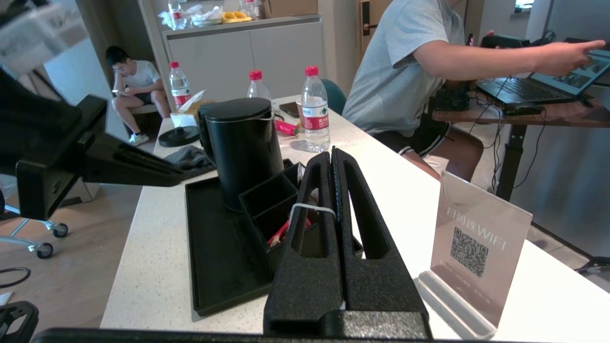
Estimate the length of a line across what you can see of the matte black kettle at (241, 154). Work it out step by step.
True size: about 13.0 cm
Edges: (211, 160), (279, 147)
Size in pixels = sqrt((279 - 211)^2 + (160 - 147)^2) = 69 px
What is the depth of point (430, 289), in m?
0.390
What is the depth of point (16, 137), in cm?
21.0
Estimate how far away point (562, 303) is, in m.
0.353
